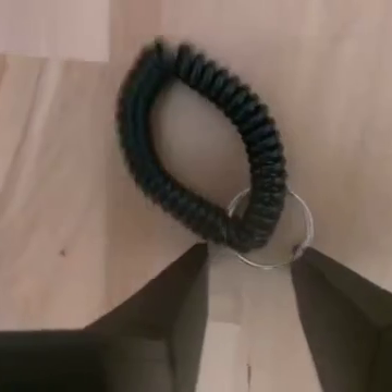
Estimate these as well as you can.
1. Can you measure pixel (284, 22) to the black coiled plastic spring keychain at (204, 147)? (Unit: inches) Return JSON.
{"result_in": 1.5}
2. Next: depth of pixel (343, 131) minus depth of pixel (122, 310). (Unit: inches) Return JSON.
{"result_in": 1.1}
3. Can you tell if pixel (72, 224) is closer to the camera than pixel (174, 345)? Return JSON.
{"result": false}
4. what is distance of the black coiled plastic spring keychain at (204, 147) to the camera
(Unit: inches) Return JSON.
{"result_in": 3.9}
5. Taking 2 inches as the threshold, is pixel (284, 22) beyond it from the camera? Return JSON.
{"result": true}
